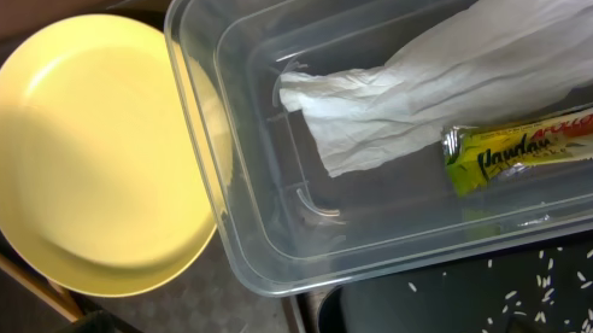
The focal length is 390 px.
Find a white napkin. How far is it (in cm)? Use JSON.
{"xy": [539, 41], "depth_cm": 21.1}
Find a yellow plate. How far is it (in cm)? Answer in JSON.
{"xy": [97, 198], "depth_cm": 28.3}
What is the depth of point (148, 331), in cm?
28.9
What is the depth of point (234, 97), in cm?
24.3
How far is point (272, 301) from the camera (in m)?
0.270
